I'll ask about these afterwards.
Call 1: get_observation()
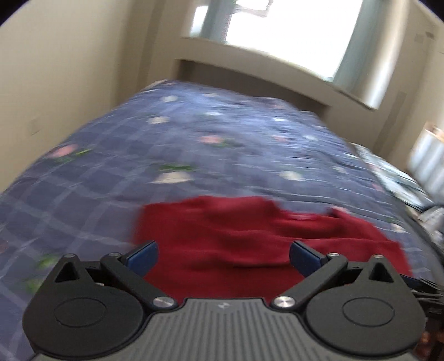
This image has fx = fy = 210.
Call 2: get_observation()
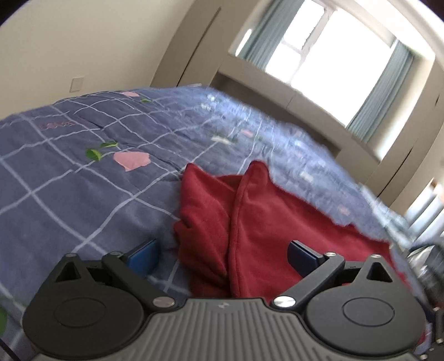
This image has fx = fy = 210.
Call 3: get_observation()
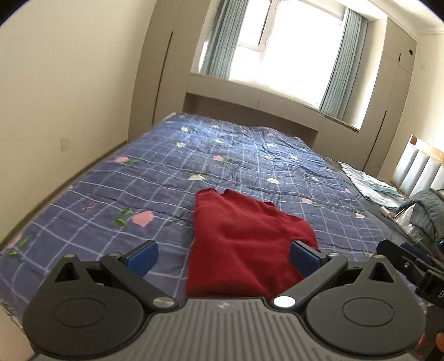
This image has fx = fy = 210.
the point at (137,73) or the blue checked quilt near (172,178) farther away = The point at (137,73).
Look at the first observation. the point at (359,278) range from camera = 7 cm.
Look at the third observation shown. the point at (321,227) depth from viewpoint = 50 cm.
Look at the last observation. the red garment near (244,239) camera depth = 35 cm.
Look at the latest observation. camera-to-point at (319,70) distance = 197 cm.
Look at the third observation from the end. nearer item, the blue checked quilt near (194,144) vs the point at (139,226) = The point at (139,226).
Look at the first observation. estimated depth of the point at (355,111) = 150 cm.
